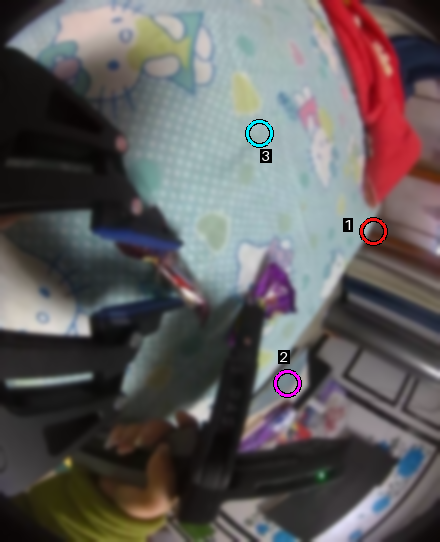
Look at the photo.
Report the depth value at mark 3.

The depth is 13.5 centimetres.

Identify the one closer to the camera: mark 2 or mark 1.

Mark 2 is in front.

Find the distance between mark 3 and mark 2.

My estimate is 100.6 centimetres.

